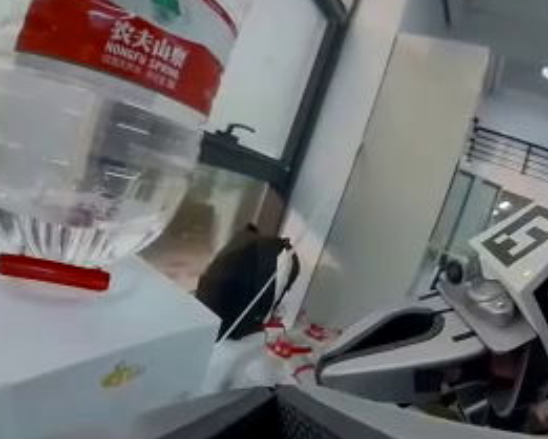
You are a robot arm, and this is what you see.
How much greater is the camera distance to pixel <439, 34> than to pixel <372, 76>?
About 0.68 m.

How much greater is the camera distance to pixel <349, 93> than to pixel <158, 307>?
About 1.05 m.

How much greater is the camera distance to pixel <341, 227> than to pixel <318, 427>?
About 1.34 m.

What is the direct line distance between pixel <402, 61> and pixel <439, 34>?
approx 1.21 m

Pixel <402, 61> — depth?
It's roughly 1.29 m from the lens.

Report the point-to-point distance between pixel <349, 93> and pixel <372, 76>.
The distance is about 0.13 m.

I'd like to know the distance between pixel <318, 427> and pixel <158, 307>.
~0.32 m

